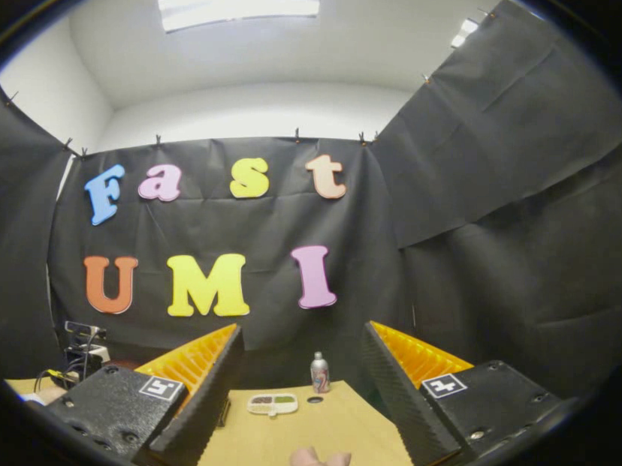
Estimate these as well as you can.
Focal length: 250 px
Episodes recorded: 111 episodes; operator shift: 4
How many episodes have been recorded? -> 111 episodes have been recorded.
Is it the surface at (136,227) or the little divided dish near (272,404) that's farther from the camera? -> The surface at (136,227)
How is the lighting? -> The scene is brightly lit, with light coming from overhead.
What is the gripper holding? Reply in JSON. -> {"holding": null}
In terms of distance to the camera, which is greater: the small bottle near (319,372) or the surface at (170,263)? -> The surface at (170,263)
The surface at (338,184) is it farther from camera than the surface at (173,241)? -> Yes
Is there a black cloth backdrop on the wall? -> Yes, there is.
